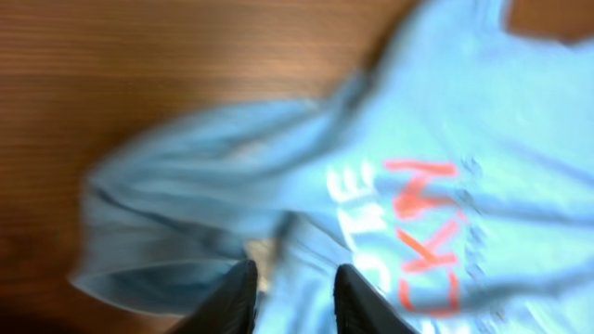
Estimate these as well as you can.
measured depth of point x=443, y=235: 24.4 cm.
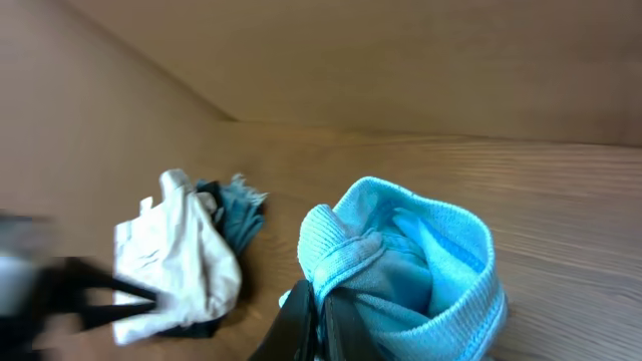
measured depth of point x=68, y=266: 25.9 cm.
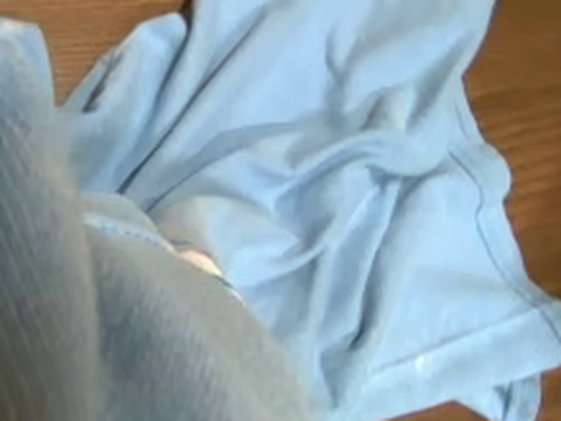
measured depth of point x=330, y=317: 44.9 cm.
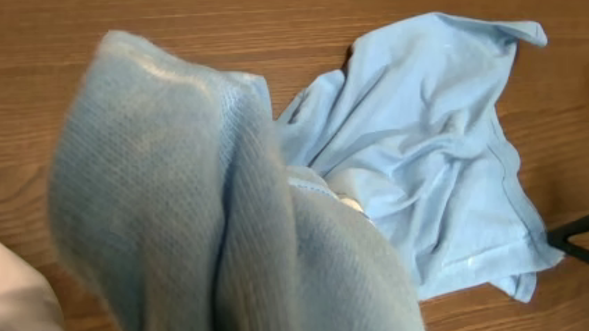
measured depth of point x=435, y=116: 48.2 cm.
